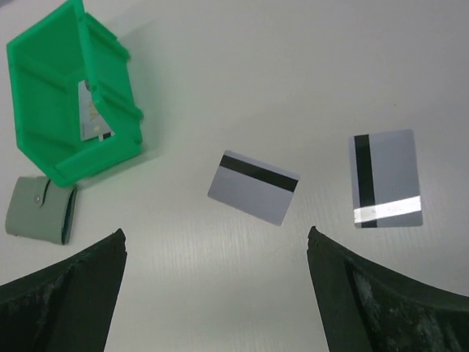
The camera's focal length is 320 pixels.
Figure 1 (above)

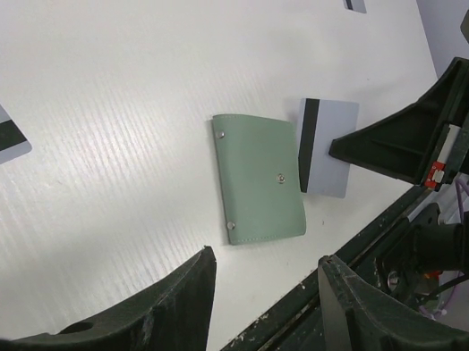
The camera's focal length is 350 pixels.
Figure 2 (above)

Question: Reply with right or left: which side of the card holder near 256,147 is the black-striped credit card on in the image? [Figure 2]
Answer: left

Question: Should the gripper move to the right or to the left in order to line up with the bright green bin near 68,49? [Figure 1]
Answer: left

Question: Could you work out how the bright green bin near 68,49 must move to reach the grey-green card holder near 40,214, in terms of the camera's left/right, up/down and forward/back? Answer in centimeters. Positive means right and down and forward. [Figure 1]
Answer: -4, 21, 0

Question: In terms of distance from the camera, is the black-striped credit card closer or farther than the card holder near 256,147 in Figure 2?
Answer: closer

